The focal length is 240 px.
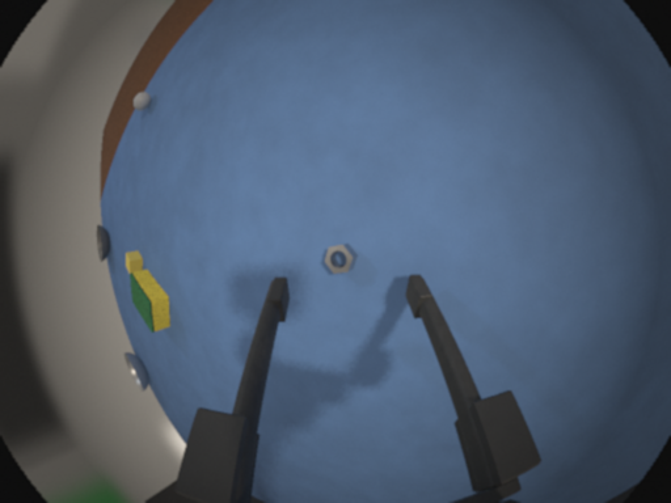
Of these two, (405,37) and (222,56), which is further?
(222,56)

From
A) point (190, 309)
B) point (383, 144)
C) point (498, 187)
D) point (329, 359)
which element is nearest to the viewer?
point (498, 187)

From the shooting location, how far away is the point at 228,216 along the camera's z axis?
0.735 ft

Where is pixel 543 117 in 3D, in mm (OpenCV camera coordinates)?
(139, -90, 97)

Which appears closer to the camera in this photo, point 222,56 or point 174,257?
point 222,56

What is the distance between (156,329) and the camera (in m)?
0.307

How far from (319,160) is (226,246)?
5.30 inches

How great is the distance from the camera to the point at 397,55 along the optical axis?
0.434 feet

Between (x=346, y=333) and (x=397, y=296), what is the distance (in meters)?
0.053

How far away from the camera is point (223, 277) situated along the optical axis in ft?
0.789

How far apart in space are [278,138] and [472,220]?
166 millimetres

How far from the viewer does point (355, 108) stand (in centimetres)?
15.4

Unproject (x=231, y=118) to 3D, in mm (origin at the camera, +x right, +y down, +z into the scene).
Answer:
(-111, -142, 209)

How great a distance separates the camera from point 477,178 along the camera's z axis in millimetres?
127

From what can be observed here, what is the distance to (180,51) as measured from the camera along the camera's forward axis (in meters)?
0.259

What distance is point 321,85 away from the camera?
0.532ft

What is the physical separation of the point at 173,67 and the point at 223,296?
423mm
